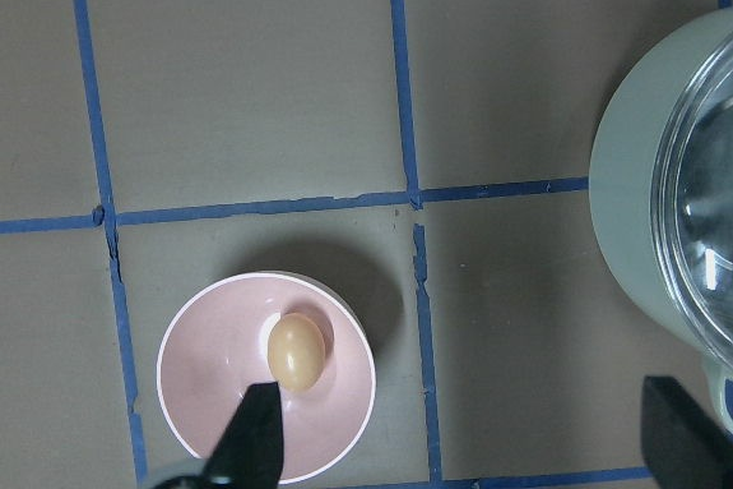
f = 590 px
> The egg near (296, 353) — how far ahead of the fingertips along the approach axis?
10.4 inches.
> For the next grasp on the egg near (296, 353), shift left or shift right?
Left.
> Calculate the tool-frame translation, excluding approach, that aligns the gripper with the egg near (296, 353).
Left 3.8 inches, down 3.7 inches.
